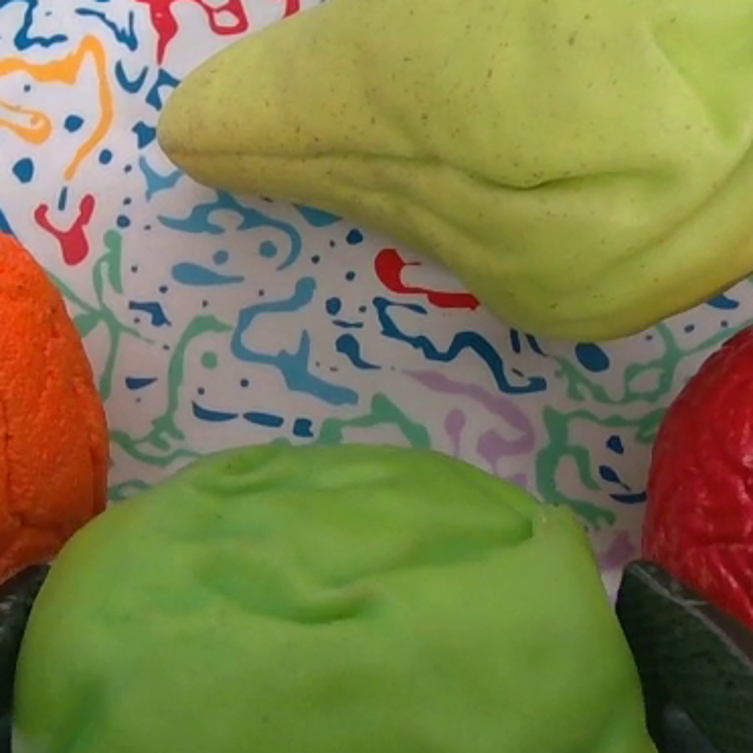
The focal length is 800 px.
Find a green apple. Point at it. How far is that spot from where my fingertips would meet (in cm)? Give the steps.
Where the fingertips would meet: pixel (340, 606), depth ≈ 9.6 cm
Green apple: pixel (332, 614), depth ≈ 7.2 cm
Ahead = object depth - fingertip depth = 7.2 - 9.6 = -2.4 cm
Right of the fingertips ≈ -0.1 cm
Down from the fingertips ≈ -0.7 cm
Distance = √(ahead² + right² + down²) = √((-2.4)² + (-0.1)² + (-0.7)²) = 2.5 cm
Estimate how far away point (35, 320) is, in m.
0.10
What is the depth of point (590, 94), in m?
0.08
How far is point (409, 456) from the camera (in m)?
0.09
